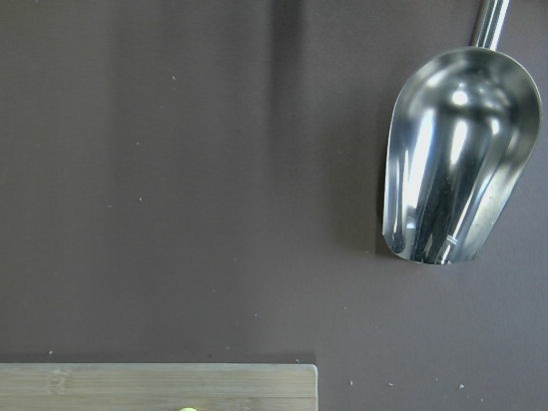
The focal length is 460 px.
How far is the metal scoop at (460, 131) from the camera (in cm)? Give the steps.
Physical size ≈ 14.9 cm
Edge pixels: (407, 258), (495, 51)
Apparent size = √((495 − 407)² + (258 − 51)²) = 225 px
Depth = focal length × physical size / apparent size = 460 × 14.9 / 225 = 30.5 cm
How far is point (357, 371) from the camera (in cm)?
34.2
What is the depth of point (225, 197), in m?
0.35
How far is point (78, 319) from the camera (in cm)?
34.9
